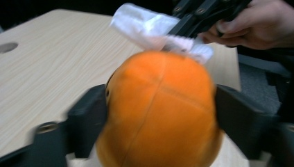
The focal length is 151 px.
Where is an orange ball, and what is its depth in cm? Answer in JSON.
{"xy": [159, 111], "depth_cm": 8.1}
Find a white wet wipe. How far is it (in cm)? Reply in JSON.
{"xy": [139, 24], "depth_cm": 12.0}
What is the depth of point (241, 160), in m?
0.178
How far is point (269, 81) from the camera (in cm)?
123.3
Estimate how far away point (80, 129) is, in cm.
6.3
